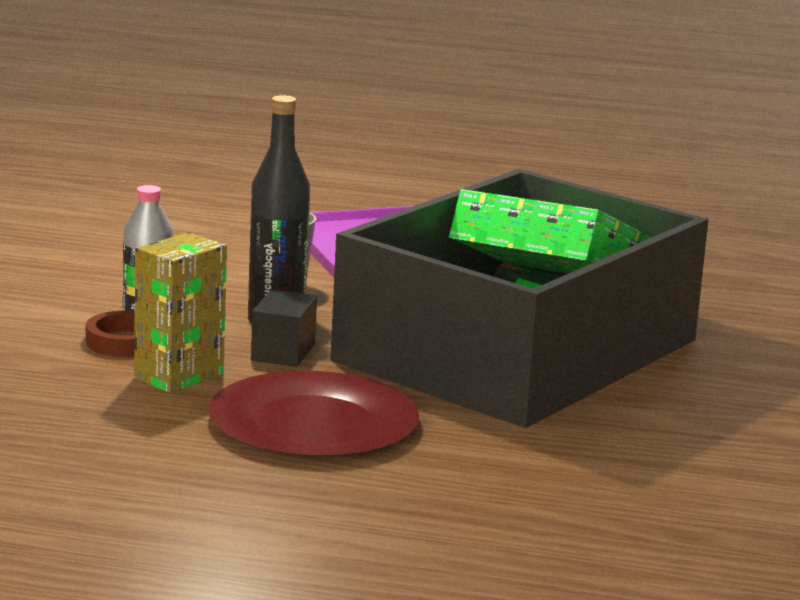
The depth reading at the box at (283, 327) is 2.6 m.
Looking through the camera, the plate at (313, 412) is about 2.5 m away.
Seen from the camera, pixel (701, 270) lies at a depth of 2.8 m.
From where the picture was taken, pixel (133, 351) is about 2.7 m away.
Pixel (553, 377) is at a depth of 2.5 m.
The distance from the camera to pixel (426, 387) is 2.6 m.
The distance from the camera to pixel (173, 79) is 3.9 m.
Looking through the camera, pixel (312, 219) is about 2.9 m away.
